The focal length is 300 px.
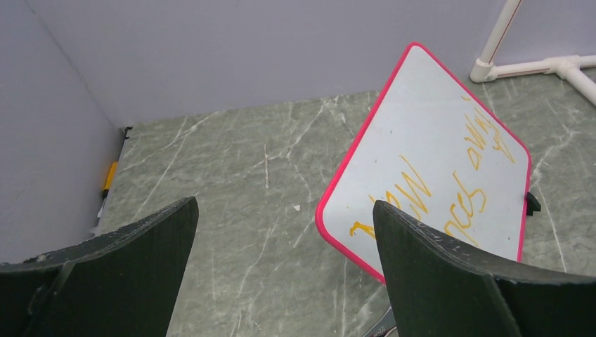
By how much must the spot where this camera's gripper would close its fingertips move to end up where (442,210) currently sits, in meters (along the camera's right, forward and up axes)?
(0.179, 0.211, -0.030)

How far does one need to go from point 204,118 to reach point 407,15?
445 millimetres

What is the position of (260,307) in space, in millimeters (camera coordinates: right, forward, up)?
(-49, 404, -183)

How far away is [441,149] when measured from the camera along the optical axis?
396 mm

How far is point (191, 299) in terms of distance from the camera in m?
0.416

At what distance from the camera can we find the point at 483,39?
60.3 centimetres

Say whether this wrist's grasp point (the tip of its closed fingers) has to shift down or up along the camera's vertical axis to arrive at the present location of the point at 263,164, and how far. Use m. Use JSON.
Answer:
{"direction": "up", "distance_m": 0.028}

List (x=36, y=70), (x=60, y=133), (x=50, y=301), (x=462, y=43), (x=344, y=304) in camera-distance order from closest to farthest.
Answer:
1. (x=50, y=301)
2. (x=344, y=304)
3. (x=36, y=70)
4. (x=60, y=133)
5. (x=462, y=43)

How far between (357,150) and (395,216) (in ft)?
0.720

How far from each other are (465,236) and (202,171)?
0.431 metres

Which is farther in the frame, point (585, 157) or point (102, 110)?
point (102, 110)

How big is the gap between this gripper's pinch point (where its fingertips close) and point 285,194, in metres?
0.366

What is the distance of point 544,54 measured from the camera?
2.124 feet

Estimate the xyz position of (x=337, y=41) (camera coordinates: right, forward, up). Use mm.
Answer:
(75, 569, 243)

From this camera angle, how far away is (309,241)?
45.9cm

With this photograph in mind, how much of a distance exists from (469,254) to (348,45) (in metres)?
0.565

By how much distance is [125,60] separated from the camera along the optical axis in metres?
0.547

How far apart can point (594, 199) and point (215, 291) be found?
596 millimetres

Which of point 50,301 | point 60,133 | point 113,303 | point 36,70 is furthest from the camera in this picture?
point 60,133

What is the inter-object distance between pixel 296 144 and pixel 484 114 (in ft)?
1.043

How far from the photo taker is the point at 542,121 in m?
0.583

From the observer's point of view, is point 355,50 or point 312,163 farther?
point 355,50

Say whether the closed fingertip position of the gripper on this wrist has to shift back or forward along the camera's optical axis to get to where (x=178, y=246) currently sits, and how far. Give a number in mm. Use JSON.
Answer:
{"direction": "back", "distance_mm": 24}

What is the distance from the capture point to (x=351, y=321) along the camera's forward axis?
0.386 m

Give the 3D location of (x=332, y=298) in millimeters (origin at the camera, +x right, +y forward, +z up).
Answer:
(47, 405, -172)

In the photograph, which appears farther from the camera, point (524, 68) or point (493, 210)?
point (524, 68)

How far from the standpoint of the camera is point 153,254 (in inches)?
4.07
